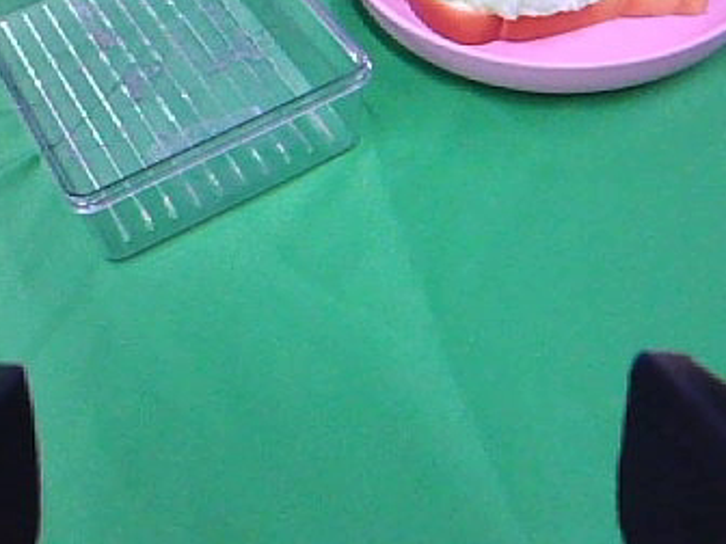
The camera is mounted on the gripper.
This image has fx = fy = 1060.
Operator: Along the approach axis, how far is the green cloth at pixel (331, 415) ahead of the jaws? (in millimetres)
Robot: 226
Operator: For the green cloth, what's the left/right correction for the gripper? (in millimetres)
Robot: right: 6
